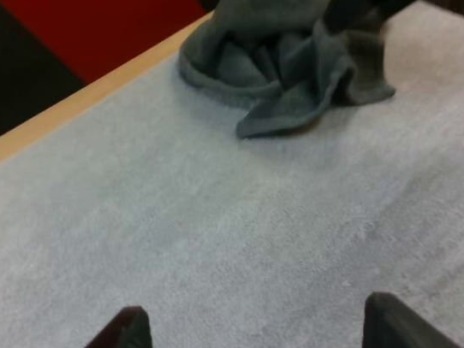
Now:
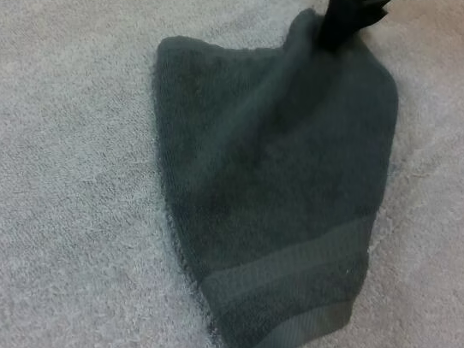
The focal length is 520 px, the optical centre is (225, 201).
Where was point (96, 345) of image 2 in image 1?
out of view
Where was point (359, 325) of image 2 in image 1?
out of view
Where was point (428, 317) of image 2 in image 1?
out of view
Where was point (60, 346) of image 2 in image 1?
out of view
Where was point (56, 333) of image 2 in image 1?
out of view
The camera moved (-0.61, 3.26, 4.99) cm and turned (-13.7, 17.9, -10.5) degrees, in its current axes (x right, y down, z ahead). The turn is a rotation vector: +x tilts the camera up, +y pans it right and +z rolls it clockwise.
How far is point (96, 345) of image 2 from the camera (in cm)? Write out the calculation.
In image 1: out of view, so can't triangulate
Depth by eye ≈ 32.1 cm
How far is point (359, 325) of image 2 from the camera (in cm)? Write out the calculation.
In image 1: out of view, so can't triangulate
Depth by eye ≈ 34.9 cm
